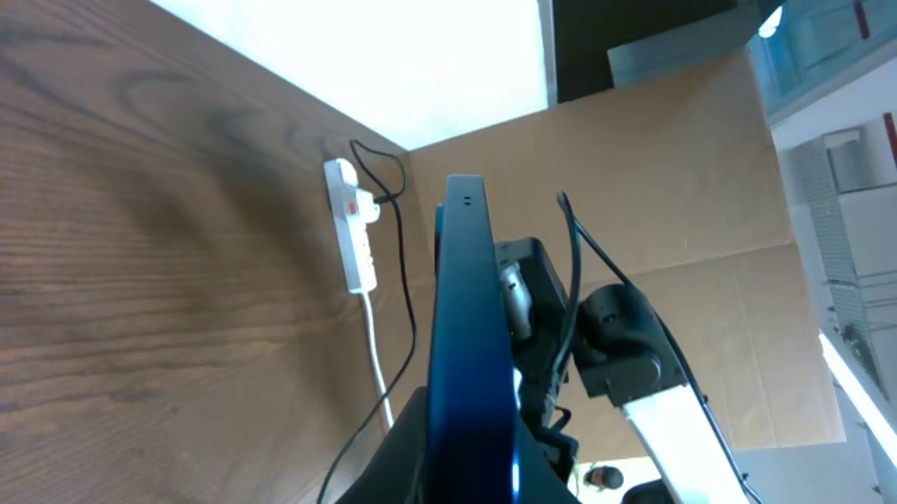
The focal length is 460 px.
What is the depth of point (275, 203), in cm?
55.6
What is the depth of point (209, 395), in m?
0.394
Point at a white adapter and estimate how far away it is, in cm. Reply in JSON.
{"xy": [356, 210], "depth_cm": 67.6}
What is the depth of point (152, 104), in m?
0.404
